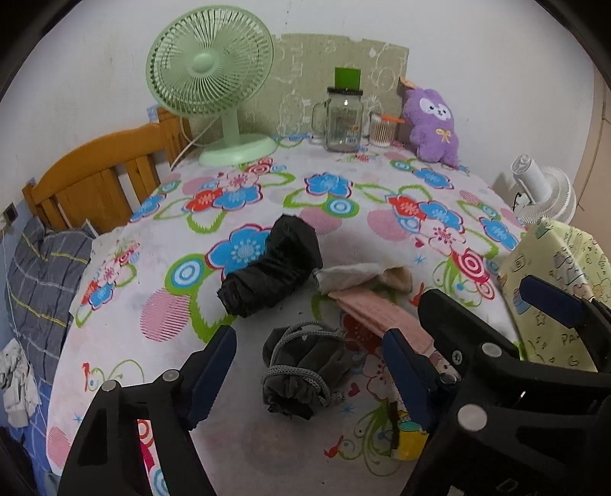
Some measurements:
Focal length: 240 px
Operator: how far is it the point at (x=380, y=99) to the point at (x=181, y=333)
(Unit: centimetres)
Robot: 63.2
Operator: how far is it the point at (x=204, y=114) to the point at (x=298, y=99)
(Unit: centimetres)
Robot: 26.6
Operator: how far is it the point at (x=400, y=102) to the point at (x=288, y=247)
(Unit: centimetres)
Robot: 55.6
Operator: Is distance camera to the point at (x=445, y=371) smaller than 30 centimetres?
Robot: yes
